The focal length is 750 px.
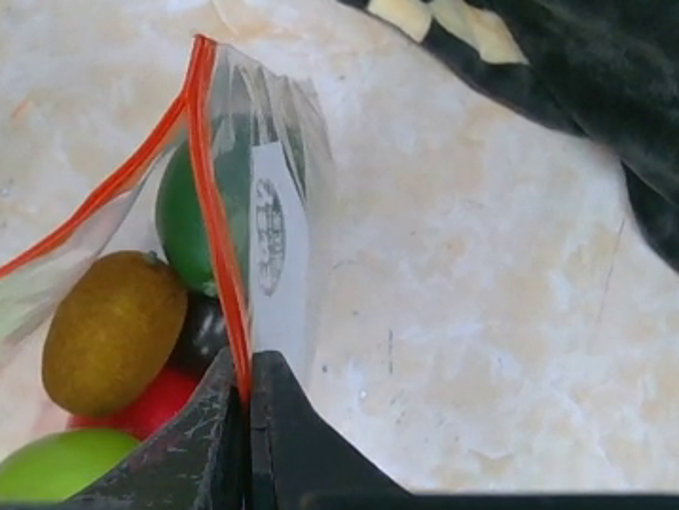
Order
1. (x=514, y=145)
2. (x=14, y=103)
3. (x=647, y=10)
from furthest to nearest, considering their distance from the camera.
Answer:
(x=514, y=145)
(x=14, y=103)
(x=647, y=10)

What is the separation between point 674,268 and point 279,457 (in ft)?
1.423

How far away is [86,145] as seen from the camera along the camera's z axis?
0.391 m

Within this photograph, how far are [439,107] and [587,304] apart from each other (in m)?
0.146

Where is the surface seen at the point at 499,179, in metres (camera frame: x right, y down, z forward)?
(0.094, -0.045, 0.448)

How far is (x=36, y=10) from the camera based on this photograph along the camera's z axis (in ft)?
1.281

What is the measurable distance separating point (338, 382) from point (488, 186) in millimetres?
145

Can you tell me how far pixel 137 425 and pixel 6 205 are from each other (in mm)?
158

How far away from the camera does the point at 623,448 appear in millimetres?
453

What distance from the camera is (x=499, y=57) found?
445 millimetres

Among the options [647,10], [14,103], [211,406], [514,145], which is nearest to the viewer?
[211,406]

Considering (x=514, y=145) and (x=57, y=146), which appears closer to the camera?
(x=57, y=146)

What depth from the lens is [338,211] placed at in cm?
42.3

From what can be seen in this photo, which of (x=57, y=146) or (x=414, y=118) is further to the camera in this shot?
(x=414, y=118)

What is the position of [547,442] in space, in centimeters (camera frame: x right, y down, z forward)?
(11.9, 10.9, 44.1)

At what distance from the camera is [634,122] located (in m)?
0.399

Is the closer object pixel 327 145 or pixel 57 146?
pixel 57 146

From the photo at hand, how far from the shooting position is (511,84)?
445mm

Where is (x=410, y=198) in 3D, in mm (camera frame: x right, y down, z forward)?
(40, -33, 434)

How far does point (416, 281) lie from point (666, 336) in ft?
0.529

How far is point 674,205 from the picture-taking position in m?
0.427

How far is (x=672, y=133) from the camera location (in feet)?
1.266

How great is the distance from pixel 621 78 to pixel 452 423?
8.08 inches
